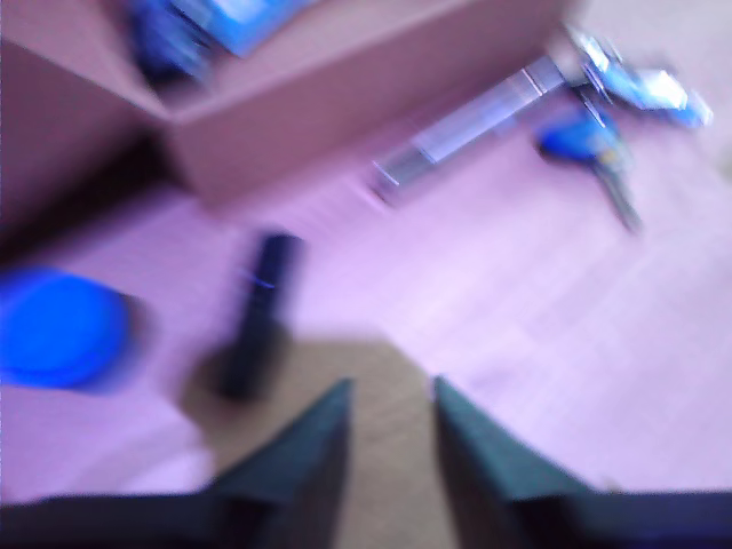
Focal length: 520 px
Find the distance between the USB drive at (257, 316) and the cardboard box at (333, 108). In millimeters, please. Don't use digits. eighty-seven millimetres
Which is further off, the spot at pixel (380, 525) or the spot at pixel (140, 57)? the spot at pixel (140, 57)
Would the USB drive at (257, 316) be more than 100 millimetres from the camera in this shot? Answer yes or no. yes
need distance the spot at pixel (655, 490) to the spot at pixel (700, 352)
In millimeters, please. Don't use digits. sixty millimetres
